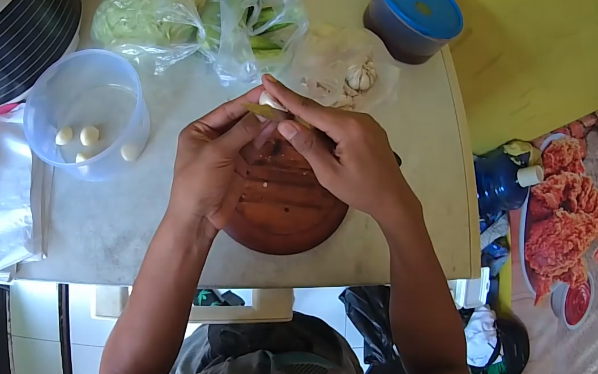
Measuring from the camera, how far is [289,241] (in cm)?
43.2

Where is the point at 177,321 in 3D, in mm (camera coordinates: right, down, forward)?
(-117, 131, 308)

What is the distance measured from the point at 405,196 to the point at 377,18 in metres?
0.359

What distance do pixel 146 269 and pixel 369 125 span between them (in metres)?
0.240

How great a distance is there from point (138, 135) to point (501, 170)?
146.9cm

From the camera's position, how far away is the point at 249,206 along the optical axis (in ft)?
1.383

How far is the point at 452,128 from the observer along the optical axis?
1.834ft

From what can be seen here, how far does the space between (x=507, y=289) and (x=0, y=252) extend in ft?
6.049

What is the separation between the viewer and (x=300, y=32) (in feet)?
1.537

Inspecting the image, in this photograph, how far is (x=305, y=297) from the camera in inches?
54.19

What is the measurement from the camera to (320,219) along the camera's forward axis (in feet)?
1.454

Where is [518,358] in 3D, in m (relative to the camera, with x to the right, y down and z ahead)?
(1.033, 0.713, 1.201)

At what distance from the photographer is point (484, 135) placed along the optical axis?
1353 mm

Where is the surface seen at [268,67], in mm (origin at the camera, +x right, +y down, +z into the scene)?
(-38, -163, 455)

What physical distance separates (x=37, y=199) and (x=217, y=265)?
270 mm

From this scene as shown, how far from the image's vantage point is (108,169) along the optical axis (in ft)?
1.334

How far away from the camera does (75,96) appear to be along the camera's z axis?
0.412 m
